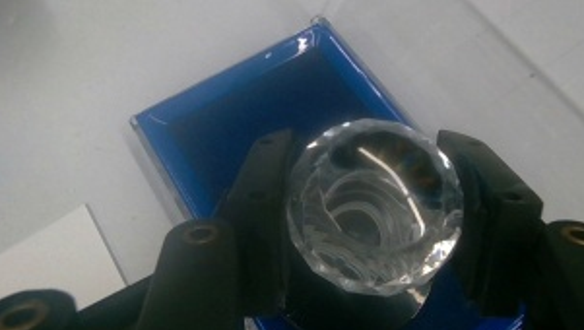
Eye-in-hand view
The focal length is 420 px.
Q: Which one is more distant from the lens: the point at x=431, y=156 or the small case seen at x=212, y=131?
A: The small case seen at x=212, y=131
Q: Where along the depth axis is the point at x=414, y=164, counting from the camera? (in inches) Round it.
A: 3 in
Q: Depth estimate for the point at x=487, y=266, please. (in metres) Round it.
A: 0.08 m
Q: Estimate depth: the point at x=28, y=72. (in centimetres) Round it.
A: 19 cm
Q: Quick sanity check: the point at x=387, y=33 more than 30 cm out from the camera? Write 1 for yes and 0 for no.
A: 0
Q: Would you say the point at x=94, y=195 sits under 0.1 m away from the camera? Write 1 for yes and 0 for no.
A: 0
